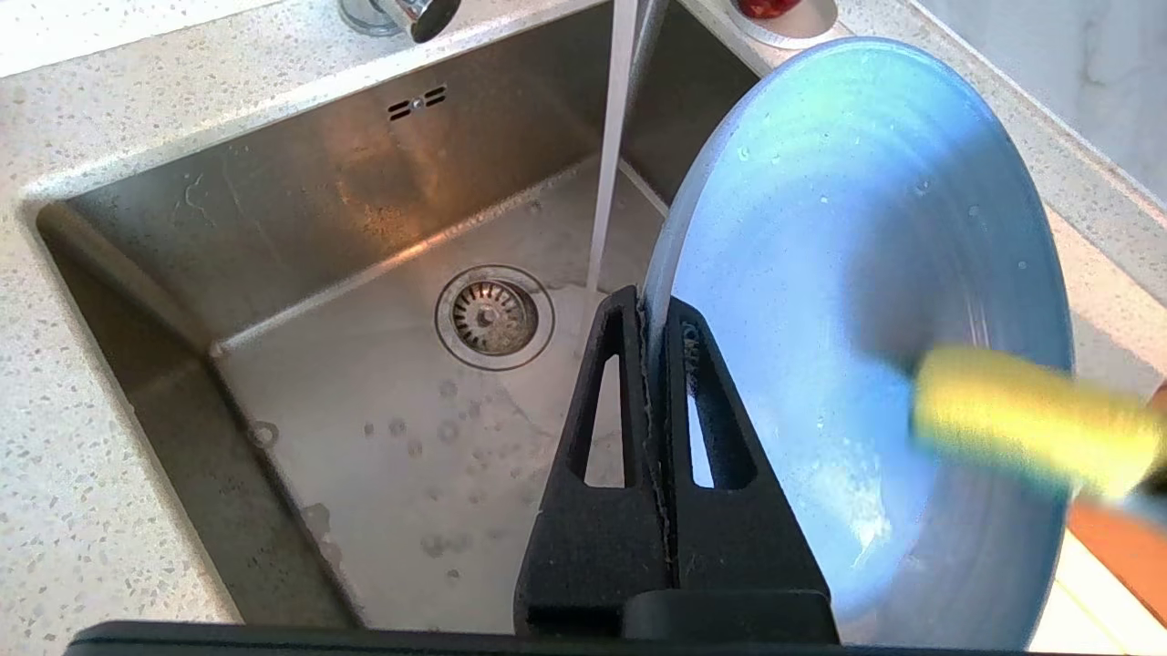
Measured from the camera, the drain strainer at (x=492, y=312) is 61 centimeters away.
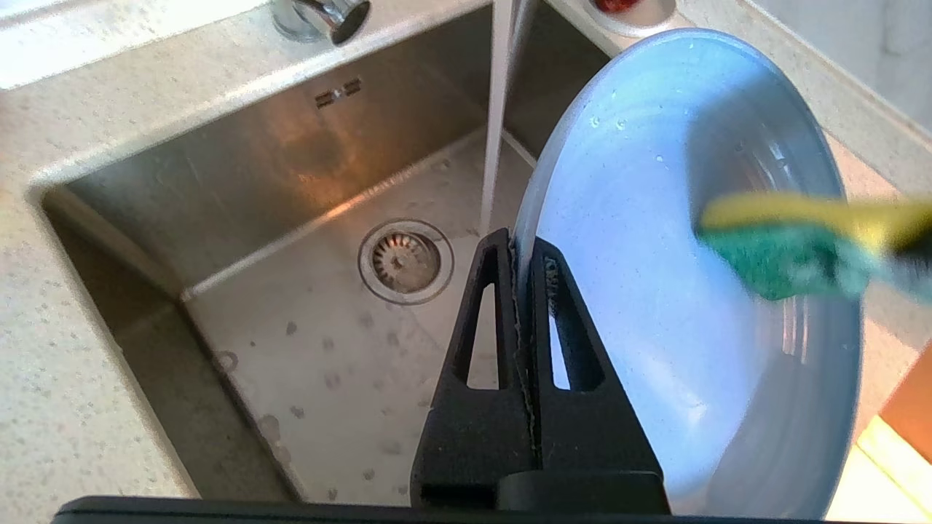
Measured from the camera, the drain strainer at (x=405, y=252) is 62 centimeters away.
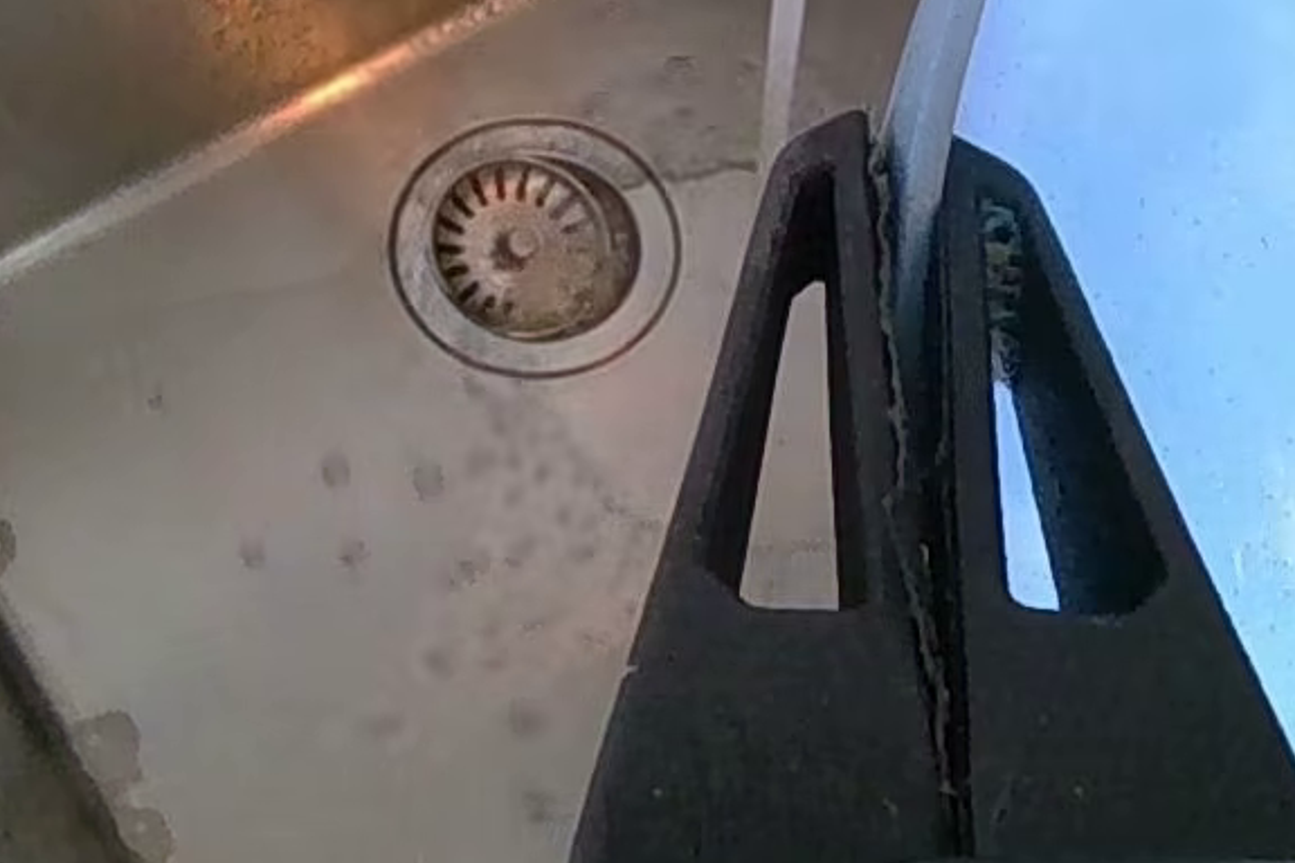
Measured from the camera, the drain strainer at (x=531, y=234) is 62 centimeters away.
